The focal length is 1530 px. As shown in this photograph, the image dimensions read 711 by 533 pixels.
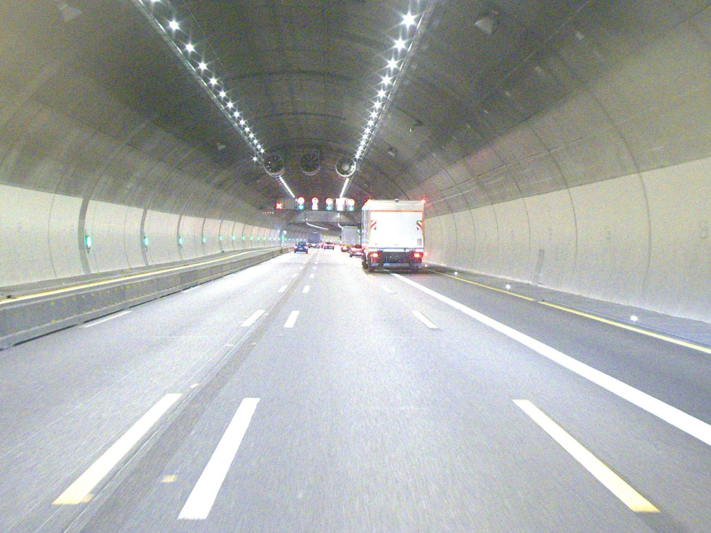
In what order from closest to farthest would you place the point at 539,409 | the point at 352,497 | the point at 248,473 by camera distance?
the point at 352,497, the point at 248,473, the point at 539,409

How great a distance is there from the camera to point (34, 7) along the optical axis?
32978 millimetres

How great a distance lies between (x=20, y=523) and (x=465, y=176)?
217 feet

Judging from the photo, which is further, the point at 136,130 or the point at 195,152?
the point at 195,152

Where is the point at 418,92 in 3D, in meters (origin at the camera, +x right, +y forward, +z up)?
(2.42, 58.24, 6.59)

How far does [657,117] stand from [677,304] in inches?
151

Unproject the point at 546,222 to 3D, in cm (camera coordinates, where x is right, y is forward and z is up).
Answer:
(660, 5260, 150)

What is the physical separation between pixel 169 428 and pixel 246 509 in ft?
12.0

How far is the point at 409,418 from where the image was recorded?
12934 mm

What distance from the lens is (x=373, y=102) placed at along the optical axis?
6959cm

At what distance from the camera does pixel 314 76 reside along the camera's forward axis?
6297 cm

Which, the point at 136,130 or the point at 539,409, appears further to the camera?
the point at 136,130

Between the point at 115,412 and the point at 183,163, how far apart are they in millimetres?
65773

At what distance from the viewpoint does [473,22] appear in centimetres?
3778

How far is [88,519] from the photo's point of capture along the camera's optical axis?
8214 millimetres

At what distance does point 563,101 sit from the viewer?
126 ft

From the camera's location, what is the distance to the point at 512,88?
4294cm

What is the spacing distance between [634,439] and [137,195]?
60.2 metres

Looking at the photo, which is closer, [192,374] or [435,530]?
[435,530]

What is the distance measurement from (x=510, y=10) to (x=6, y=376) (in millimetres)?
19734

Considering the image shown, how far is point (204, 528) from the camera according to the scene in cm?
799

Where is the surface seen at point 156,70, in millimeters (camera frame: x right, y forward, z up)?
(-6479, 49594, 6343)

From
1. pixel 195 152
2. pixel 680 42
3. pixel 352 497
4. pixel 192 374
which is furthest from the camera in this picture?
pixel 195 152
